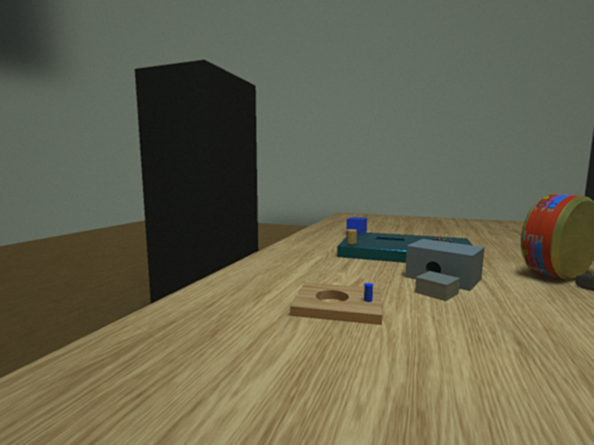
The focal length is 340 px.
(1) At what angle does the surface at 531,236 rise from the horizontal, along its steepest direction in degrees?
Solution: 87 deg
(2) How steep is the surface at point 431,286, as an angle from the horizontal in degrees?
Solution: 89 deg
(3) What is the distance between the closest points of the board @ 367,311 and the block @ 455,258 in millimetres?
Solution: 67 mm
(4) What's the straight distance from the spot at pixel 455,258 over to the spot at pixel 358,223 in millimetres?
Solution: 251 mm
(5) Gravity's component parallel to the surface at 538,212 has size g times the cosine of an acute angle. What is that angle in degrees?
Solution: 38 deg
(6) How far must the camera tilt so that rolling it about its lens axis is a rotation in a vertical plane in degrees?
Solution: 9 deg
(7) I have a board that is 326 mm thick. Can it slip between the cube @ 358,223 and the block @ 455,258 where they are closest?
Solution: no
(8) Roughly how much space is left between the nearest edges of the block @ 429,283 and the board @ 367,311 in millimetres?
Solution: 36 mm
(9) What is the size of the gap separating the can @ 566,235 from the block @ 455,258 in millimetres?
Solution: 40 mm
